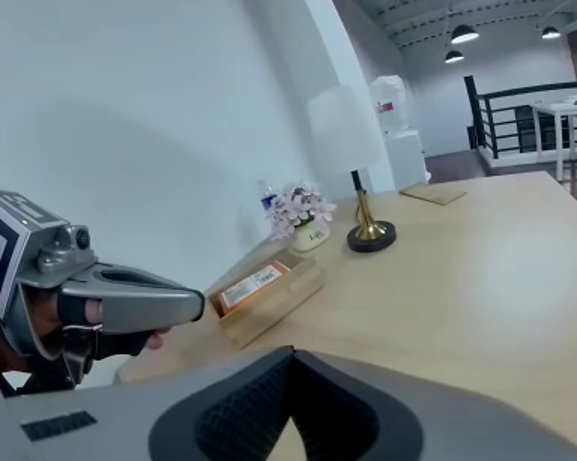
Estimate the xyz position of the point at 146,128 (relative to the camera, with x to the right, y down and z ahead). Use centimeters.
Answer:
(-42.0, -30.2, 58.4)

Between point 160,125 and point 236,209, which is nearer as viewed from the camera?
point 160,125

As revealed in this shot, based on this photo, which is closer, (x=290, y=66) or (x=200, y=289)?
(x=200, y=289)

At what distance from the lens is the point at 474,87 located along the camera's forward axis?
300.4 centimetres

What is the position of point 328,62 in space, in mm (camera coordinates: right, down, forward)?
(197, -876, 1018)

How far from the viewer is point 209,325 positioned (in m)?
0.502

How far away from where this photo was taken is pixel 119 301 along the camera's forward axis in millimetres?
132

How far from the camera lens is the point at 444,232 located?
1.559 feet

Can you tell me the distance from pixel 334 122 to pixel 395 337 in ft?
1.389

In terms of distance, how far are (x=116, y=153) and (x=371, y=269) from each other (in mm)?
712

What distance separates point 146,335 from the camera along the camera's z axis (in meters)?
0.175

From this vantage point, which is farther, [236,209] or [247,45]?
[247,45]

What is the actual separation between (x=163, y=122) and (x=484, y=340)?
902 millimetres

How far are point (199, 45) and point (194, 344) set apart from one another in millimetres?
1017

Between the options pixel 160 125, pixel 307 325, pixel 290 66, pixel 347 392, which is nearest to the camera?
pixel 347 392

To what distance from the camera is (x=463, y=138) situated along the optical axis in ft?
13.732

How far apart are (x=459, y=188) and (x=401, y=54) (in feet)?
20.490

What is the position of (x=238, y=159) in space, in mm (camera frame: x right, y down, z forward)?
(-193, -269, 840)

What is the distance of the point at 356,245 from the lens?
0.555m

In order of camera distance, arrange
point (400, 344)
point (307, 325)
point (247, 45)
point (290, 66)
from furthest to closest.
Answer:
point (290, 66), point (247, 45), point (307, 325), point (400, 344)

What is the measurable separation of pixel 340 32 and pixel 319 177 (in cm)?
99.9

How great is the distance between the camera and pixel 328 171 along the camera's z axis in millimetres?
509

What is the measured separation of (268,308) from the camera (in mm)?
417
